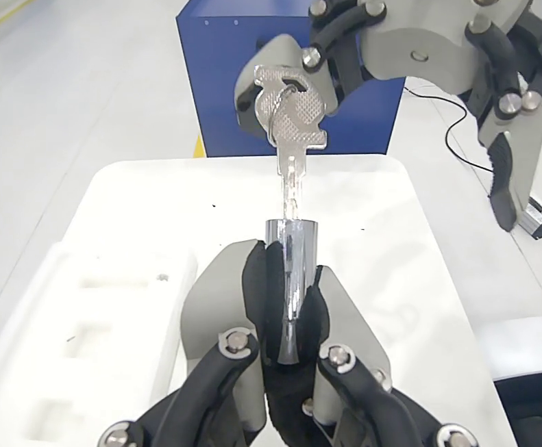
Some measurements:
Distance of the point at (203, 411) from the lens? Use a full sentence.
The point at (203, 411) sits 7.0 cm from the camera.
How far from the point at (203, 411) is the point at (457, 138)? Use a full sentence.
The estimated distance from the point at (203, 411) to the point at (457, 138) is 209.7 cm.
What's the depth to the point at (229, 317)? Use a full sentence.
From the lens, the point at (229, 317) is about 9.3 cm away.
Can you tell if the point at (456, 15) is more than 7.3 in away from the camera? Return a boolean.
False
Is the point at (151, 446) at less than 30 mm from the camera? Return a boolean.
False
